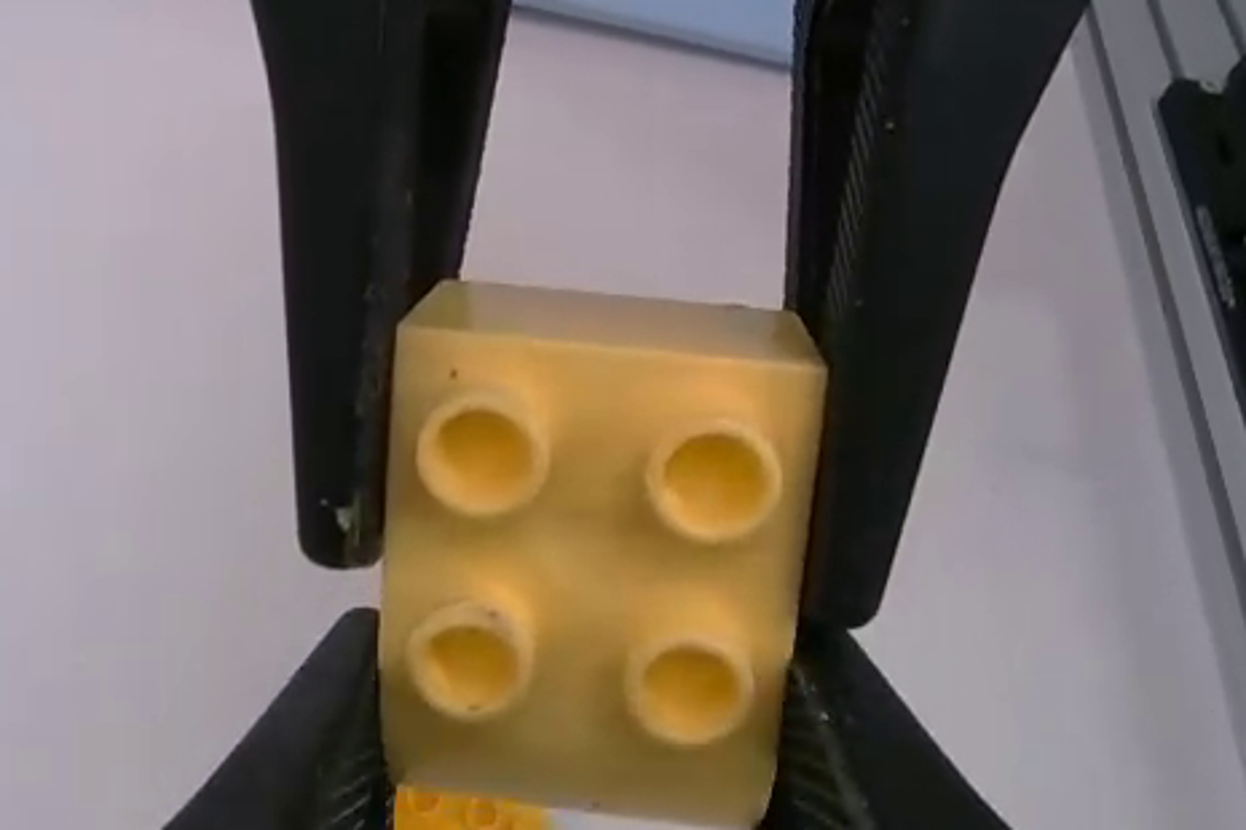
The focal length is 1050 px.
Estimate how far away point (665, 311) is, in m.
0.08
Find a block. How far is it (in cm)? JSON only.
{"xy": [606, 453], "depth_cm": 7.5}
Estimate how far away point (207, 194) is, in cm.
41.4
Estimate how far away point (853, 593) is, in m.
0.08
